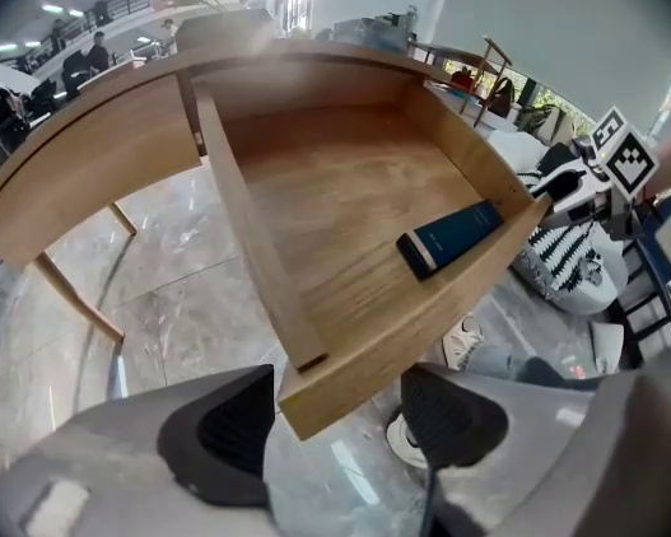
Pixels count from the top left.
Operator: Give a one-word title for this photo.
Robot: Drawer
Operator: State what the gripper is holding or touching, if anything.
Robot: The gripper's jaws are open and don't appear to be holding anything.
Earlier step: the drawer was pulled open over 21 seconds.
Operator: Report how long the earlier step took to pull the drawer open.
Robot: 21 seconds
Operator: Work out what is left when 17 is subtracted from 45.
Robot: Subtracting 17 from 45 leaves 28.
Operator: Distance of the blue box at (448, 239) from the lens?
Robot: 6.6in
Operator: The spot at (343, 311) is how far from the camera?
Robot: 5.6in
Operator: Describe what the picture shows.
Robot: A wide-angle view from above a gripper shows an open wooden drawer with a dark blue box inside, in a room with a shiny tiled floor.
